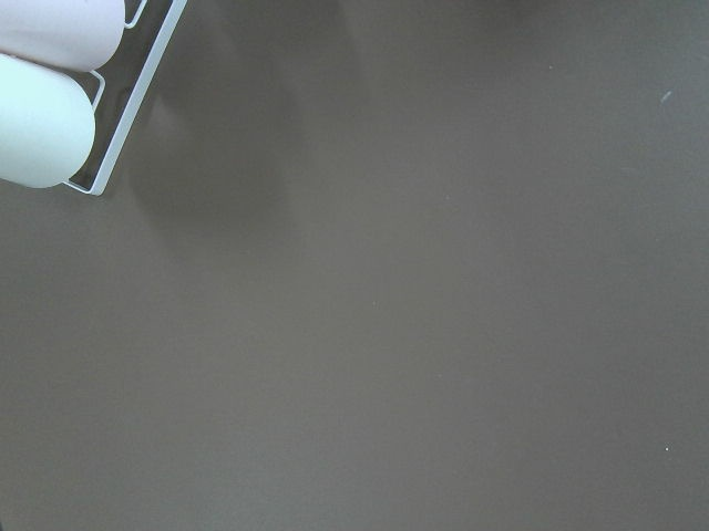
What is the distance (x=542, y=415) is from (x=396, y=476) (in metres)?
0.116

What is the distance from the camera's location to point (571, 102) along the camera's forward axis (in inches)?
14.37

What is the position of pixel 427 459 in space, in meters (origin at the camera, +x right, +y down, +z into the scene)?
(0.054, 0.142, 0.383)

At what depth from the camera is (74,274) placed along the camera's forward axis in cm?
40.9

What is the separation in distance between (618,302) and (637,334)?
0.086ft

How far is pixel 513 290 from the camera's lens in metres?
0.373

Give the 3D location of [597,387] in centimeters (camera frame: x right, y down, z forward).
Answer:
(17.4, 8.5, 36.8)

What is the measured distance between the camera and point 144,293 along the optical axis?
1.321 ft

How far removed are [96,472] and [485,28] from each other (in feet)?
1.487

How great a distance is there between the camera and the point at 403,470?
0.385 m

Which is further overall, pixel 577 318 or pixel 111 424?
pixel 111 424

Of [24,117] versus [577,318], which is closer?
[24,117]

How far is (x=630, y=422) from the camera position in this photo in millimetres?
367

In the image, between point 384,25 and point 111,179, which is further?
point 111,179

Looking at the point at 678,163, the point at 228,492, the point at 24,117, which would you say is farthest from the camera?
the point at 228,492

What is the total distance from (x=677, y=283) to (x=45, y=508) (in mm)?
515

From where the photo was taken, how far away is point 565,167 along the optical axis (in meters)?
0.367

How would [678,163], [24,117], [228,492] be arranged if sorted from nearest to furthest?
[24,117] < [678,163] < [228,492]

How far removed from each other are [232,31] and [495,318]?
29.1 centimetres

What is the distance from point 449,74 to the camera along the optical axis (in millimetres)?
374

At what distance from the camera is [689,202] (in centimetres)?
35.8

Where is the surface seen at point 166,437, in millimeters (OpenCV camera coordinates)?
(-148, 133, 404)

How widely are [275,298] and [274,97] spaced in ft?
0.496
